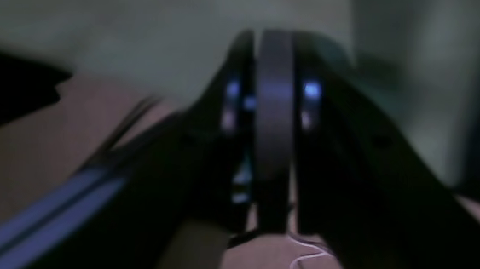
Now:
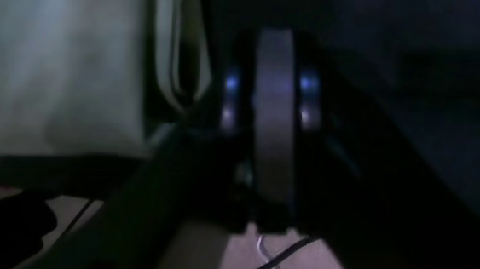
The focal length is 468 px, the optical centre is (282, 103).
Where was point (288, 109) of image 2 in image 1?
moved
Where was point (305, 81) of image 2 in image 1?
on the gripper
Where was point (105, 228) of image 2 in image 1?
on the gripper
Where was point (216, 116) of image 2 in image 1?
on the gripper
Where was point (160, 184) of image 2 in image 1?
on the gripper
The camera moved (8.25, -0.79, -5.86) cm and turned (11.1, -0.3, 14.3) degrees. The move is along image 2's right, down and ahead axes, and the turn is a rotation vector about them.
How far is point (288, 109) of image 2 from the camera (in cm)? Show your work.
Same point in image 1: it moved, so can't triangulate
Depth ≈ 8.4 cm
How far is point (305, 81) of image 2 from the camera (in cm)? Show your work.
Same point in image 1: it moves with the camera, so can't triangulate
Depth ≈ 8.7 cm
